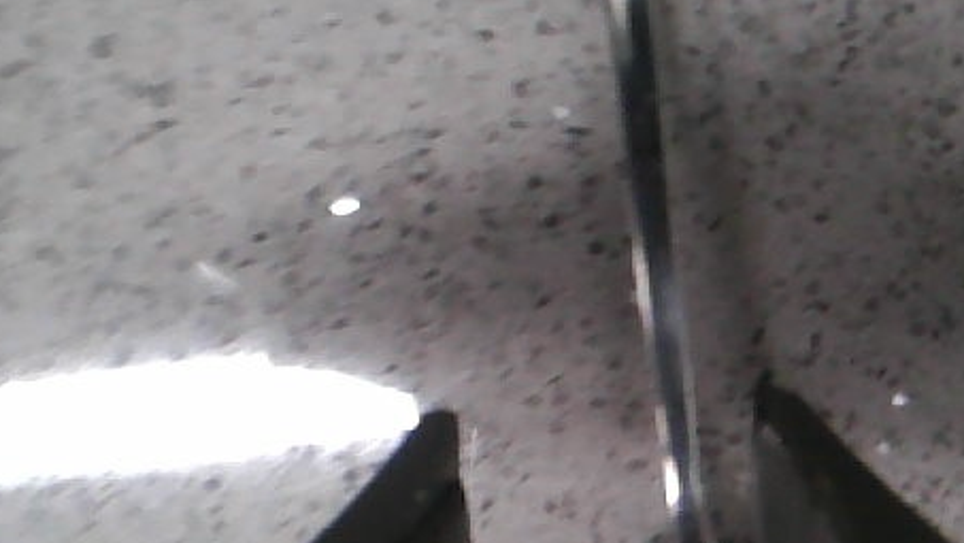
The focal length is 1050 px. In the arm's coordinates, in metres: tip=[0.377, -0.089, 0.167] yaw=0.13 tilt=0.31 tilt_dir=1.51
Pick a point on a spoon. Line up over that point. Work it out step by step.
Spoon: pixel (641, 196)
Going straight down, the gripper lands at: (594, 366)
Error right in the image ~ 0.008 m
Error up in the image ~ 0.028 m
Image right, in the arm's axes = (cos(yaw), sin(yaw)) = (cos(0.13), sin(0.13)) = (0.992, 0.130)
Image up, in the arm's axes = (-sin(yaw), cos(yaw)) = (-0.130, 0.992)
Move = error right * image right + error up * image up = 0.008 * (0.992, 0.130) + 0.028 * (-0.130, 0.992) = (0.004, 0.029) m
Goal = tip + move = (0.377, -0.089) + (0.004, 0.029) = (0.381, -0.060) m
Length of the move = sqrt(0.004**2 + 0.029**2) = 0.029 m
Lined up before moving (within 0.02 m)? 0.029 >= 0.02, so no
